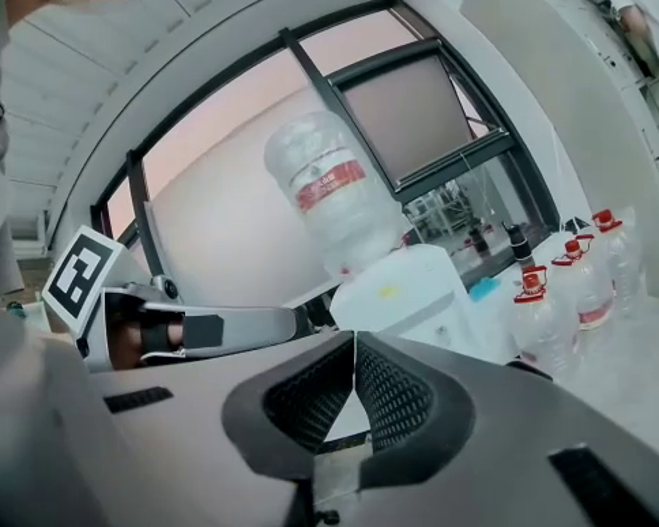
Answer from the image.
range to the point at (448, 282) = 41.7 cm
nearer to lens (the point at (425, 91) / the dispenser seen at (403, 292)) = the dispenser seen at (403, 292)
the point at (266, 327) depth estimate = 12.9 cm
